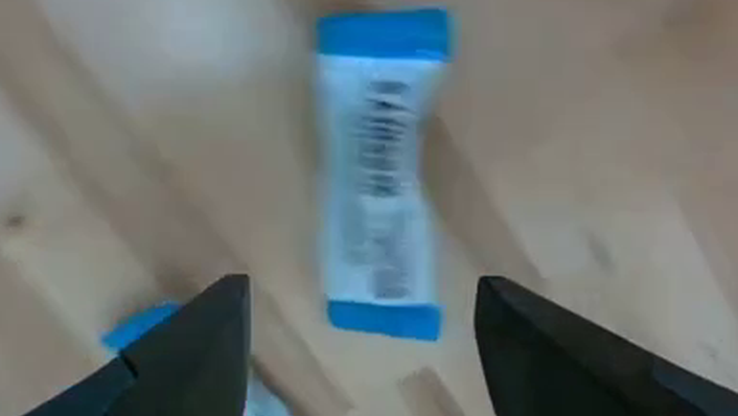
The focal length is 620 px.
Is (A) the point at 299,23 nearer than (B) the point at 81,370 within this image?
Yes

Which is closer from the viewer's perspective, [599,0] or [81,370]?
[599,0]

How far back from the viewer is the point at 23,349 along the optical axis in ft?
0.620

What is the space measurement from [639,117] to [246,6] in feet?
0.372

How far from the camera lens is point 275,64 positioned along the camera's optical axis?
17.0 cm

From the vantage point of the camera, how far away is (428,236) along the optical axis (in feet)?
0.574

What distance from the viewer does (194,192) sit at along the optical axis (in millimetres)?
179

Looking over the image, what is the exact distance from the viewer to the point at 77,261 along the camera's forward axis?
182 mm

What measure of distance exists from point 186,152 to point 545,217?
10.6cm

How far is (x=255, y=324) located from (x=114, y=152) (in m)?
0.067

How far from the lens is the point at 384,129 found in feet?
0.530

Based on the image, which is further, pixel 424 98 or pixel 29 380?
pixel 29 380

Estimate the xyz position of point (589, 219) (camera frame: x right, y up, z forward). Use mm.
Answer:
(64, -3, 188)

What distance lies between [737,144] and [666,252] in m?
0.036

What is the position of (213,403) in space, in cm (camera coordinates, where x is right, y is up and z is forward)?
(-2.0, -2.5, 7.8)

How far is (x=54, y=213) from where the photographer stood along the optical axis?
0.584 ft

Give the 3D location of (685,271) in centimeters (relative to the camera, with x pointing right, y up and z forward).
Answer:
(9.5, -1.9, 19.5)

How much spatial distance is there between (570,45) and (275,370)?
0.130 m

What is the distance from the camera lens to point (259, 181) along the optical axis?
17.9 cm

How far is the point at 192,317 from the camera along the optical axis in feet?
0.282

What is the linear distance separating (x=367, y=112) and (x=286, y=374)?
0.292ft
